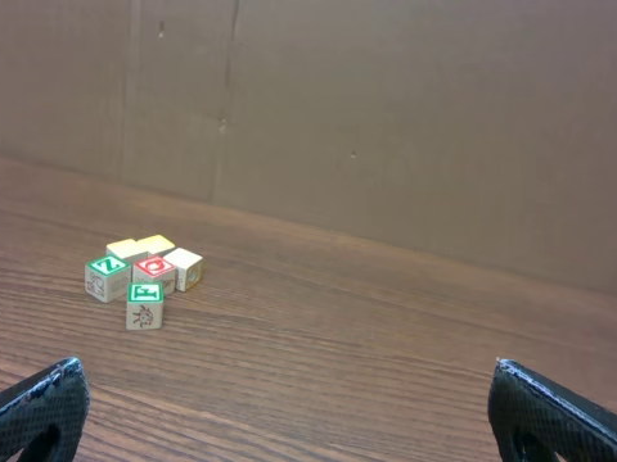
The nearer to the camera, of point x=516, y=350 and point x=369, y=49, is point x=516, y=350.
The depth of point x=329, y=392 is 35 cm.
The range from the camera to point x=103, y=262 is 39 cm.
